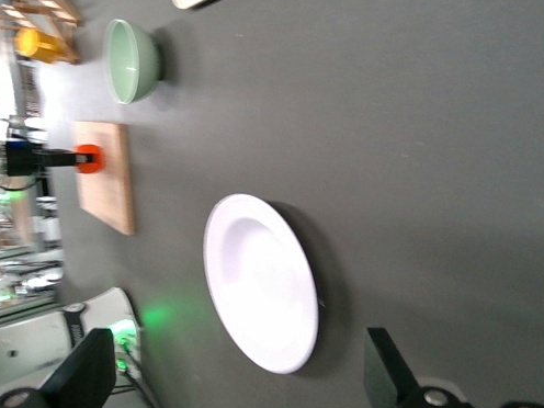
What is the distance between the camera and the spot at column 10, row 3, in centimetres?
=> The depth is 114.9cm.
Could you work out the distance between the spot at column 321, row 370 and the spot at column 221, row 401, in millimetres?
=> Roughly 288mm in a straight line.
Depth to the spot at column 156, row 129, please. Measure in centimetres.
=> Around 74.0cm.
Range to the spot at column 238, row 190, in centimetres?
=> Looks like 57.3cm.
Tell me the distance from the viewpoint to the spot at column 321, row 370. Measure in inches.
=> About 19.6in from the camera.
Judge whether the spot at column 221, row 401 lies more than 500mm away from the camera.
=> Yes
